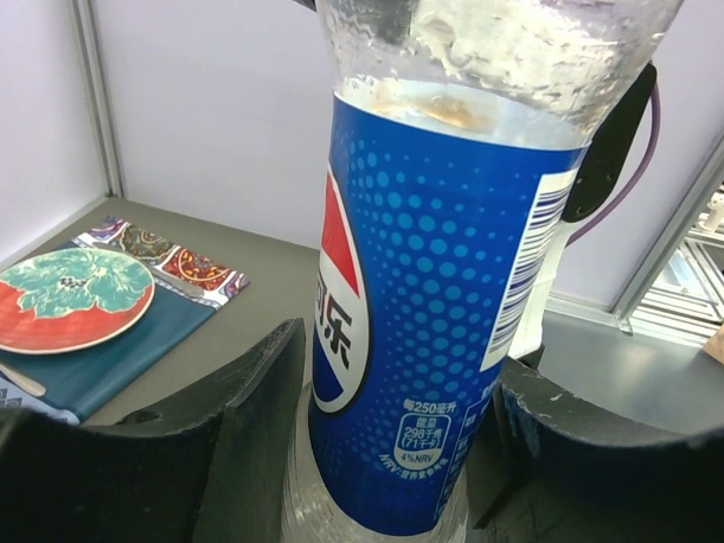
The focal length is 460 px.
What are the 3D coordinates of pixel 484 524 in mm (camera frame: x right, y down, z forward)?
(27, 56, 102)

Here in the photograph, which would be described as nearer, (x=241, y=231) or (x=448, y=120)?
(x=448, y=120)

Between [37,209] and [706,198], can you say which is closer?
[706,198]

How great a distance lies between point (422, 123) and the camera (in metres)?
0.07

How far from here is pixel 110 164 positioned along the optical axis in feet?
3.00

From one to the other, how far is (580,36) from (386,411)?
6.9cm

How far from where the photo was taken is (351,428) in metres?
0.10

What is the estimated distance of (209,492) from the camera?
72mm

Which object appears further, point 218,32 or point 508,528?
point 218,32

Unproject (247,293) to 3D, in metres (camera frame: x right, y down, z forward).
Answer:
(-0.186, 0.035, 0.754)

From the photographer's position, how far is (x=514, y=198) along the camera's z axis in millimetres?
69

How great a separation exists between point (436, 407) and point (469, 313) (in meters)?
0.02

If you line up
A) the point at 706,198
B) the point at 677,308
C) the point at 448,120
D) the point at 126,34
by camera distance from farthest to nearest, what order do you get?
the point at 677,308 > the point at 126,34 > the point at 706,198 > the point at 448,120

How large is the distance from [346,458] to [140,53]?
2.892 ft

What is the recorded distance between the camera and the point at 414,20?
0.207ft

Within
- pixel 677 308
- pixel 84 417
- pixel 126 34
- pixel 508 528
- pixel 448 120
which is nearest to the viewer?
pixel 448 120

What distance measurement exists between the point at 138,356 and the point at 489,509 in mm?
613

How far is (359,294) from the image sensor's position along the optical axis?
83 mm

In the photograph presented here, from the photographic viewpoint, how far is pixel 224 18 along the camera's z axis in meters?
0.72

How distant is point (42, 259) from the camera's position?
71.2 cm

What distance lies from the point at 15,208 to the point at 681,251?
1.38 metres

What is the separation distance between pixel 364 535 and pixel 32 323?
683mm

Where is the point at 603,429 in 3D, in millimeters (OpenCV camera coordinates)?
(37, 25, 70)
